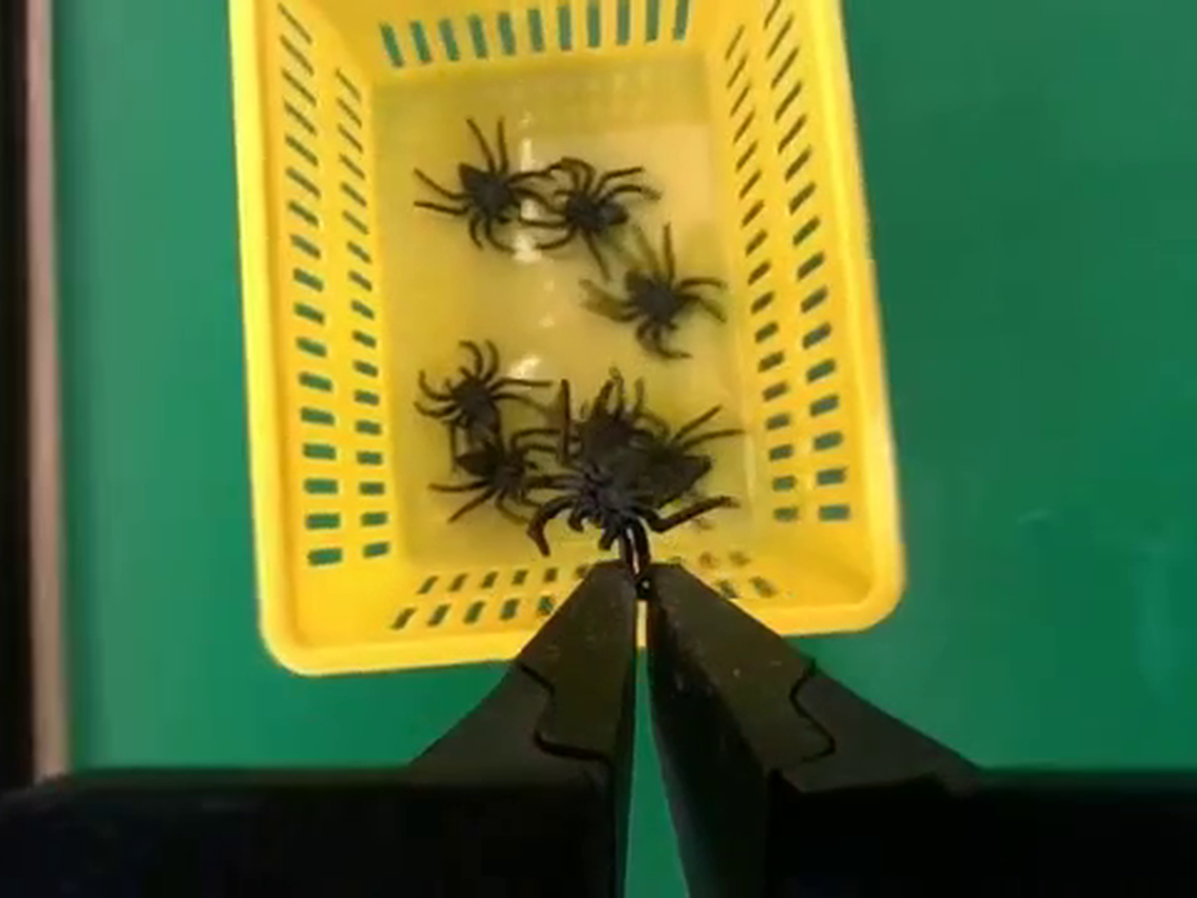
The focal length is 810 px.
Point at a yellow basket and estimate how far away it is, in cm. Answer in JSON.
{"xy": [692, 88], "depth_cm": 20.1}
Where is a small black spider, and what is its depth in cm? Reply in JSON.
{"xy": [502, 470], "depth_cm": 19.4}
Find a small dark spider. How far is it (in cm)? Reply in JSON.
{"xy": [664, 295], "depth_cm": 19.7}
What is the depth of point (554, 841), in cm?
3.6
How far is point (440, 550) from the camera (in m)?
0.194
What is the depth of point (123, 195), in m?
0.212
